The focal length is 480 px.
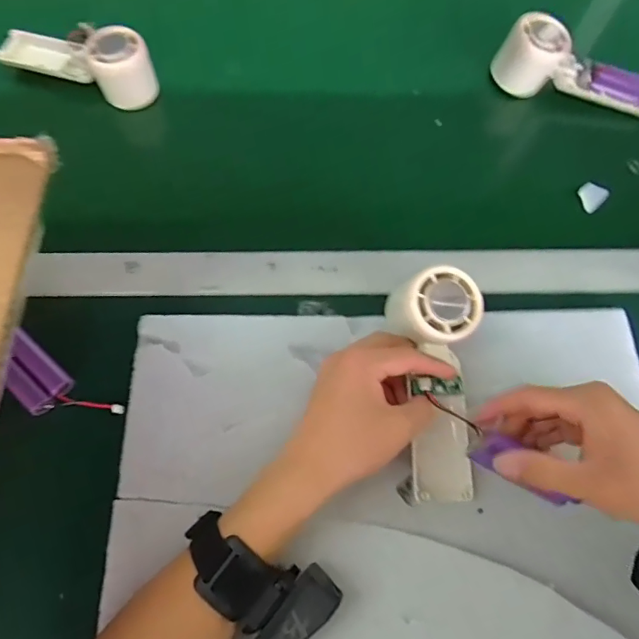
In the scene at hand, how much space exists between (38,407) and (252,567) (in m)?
0.21

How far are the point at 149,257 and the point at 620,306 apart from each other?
15.74 inches

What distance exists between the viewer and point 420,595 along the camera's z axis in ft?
1.05

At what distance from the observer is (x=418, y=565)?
0.33 metres

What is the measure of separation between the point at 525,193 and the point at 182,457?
0.41m

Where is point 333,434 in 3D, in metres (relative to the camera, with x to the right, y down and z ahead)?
(0.008, 0.071, 0.302)

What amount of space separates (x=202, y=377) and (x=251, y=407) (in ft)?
0.15

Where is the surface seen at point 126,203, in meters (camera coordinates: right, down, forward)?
(-0.259, -0.156, 0.627)

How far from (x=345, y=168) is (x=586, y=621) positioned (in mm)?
487

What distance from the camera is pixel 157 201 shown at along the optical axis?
0.64 metres

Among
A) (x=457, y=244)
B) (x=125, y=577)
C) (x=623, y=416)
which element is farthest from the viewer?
(x=457, y=244)

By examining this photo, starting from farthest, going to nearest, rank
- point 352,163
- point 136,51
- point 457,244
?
point 352,163 → point 457,244 → point 136,51

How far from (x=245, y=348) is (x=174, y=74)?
44.5cm

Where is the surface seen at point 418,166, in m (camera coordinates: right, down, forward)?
(0.109, -0.171, 0.535)

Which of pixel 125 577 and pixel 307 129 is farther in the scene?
pixel 307 129

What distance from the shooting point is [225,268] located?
41.6 cm

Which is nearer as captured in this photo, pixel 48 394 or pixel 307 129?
pixel 48 394

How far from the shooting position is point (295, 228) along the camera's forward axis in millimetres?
643

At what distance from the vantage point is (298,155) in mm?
618

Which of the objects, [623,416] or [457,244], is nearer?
[623,416]

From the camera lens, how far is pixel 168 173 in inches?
25.35

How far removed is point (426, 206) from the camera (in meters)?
0.54

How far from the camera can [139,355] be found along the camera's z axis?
14.88 inches
